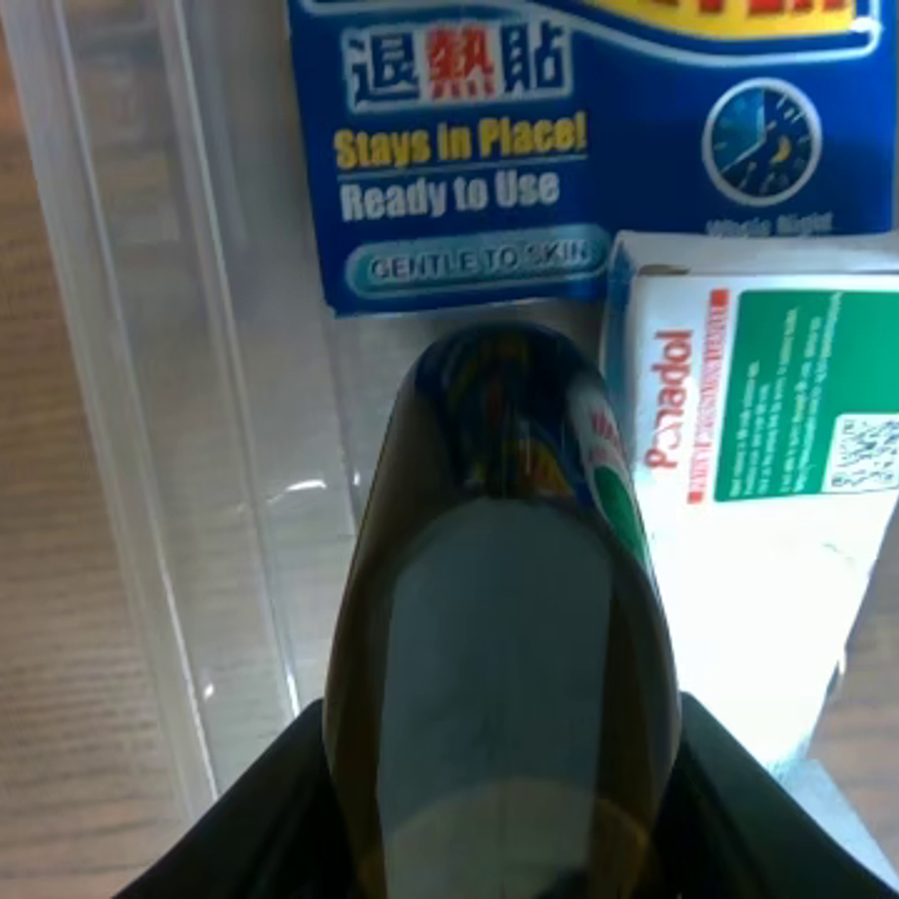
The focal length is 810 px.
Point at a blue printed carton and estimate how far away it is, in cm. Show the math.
Location: (530, 126)
Opposite edges: (308, 157), (892, 157)
Apparent size = 892 − 308 = 584 px
Physical size ≈ 10.0 cm
Distance = focal length × physical size / apparent size = 810 × 10.0 / 584 = 13.9 cm
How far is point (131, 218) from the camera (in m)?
0.163
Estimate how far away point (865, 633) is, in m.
0.197
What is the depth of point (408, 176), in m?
0.134
